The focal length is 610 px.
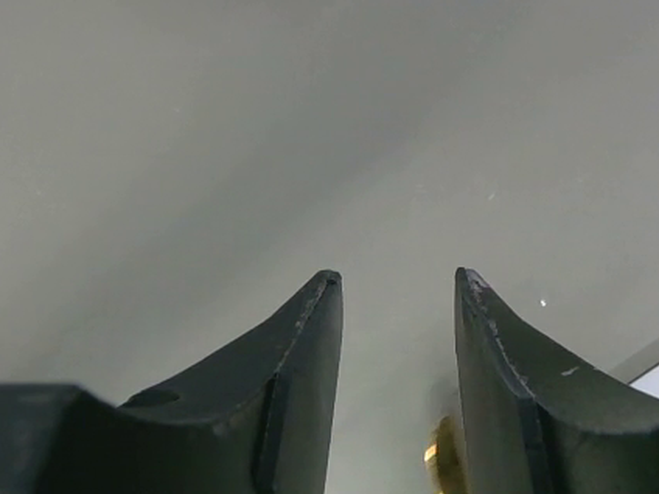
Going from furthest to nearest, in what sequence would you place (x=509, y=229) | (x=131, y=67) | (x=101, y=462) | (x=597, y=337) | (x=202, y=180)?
1. (x=597, y=337)
2. (x=509, y=229)
3. (x=202, y=180)
4. (x=131, y=67)
5. (x=101, y=462)

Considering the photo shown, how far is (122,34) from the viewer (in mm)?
210

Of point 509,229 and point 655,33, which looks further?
point 509,229

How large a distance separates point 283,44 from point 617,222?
17.1 centimetres

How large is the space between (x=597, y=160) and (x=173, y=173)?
176mm

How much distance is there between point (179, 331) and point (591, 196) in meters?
0.192

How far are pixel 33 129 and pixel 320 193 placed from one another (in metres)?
0.107

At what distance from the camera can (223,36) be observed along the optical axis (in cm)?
21.3

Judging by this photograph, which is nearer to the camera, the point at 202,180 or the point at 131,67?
the point at 131,67

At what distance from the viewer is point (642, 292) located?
0.292m

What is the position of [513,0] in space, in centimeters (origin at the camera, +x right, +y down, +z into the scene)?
(6.8, -9.1, 21.4)

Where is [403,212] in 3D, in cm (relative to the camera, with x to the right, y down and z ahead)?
(3.2, -1.5, 25.6)

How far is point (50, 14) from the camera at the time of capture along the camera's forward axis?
205mm

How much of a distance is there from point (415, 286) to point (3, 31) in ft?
0.609

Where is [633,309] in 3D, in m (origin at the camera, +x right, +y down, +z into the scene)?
(0.155, 0.032, 0.297)

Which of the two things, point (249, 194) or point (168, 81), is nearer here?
point (168, 81)

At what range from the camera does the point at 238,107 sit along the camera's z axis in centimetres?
22.7

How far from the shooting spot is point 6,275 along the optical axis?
25.4 centimetres

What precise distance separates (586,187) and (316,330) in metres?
0.196

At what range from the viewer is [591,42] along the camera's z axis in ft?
0.735

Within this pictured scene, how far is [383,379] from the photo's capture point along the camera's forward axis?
30.3 centimetres

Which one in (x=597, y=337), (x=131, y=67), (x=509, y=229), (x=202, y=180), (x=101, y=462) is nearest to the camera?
(x=101, y=462)

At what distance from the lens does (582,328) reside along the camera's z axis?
300 millimetres
